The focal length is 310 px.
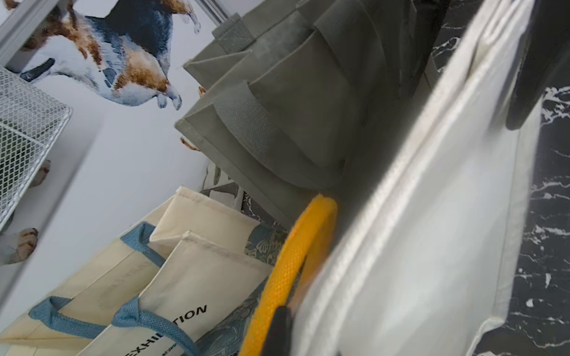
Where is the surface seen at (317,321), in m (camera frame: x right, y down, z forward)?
(0.008, 0.033, 0.081)

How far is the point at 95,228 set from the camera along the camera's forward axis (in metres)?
0.558

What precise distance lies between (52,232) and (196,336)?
0.289 meters

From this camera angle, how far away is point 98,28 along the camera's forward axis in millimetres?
571

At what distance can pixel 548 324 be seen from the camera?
31.7 centimetres

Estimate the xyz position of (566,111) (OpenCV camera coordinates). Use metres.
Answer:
(0.367, -0.081, 0.380)

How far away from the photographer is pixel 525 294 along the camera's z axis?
1.101 feet

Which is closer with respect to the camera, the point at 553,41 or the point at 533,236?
the point at 553,41

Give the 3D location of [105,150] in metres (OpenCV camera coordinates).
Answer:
(-0.319, -0.048, 0.575)

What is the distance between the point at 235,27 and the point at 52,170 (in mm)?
374

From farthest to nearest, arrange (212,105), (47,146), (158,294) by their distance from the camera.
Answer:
(47,146), (158,294), (212,105)

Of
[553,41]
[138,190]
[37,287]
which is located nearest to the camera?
[553,41]

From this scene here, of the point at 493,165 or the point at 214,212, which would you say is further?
the point at 214,212

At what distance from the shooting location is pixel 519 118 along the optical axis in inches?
5.35

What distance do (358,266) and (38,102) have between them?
0.455 meters

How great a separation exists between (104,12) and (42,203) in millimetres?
336

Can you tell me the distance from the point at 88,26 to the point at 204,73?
0.344 meters

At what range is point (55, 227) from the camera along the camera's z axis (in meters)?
0.513

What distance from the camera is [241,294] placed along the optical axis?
1.313ft

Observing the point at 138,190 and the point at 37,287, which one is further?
the point at 138,190

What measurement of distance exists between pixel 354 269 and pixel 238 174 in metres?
0.278

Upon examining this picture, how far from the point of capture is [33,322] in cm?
41.9

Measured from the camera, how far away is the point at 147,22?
64.7cm
